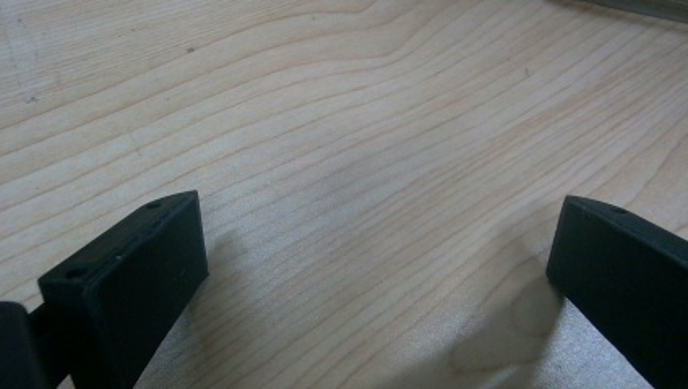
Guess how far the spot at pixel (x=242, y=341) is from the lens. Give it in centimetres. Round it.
9
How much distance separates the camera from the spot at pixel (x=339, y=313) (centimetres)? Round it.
9
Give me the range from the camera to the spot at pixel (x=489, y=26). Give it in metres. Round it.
0.14
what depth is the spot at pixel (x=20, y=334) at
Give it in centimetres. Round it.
5
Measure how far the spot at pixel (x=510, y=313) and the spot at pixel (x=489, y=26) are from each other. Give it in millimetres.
108
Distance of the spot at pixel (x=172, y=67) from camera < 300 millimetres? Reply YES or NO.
YES.
